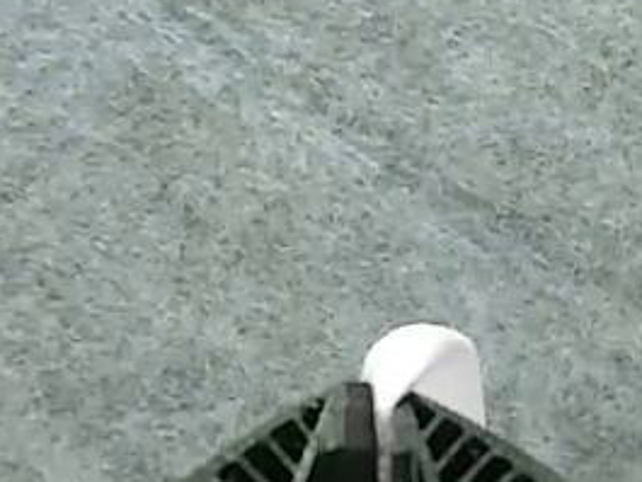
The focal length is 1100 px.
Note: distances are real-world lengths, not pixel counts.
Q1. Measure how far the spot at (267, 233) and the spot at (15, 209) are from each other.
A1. 1.9in

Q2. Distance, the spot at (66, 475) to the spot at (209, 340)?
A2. 1.3in

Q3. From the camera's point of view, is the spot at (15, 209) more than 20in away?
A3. No

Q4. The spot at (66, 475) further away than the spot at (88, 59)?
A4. No

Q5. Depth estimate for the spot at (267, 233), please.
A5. 8.5in

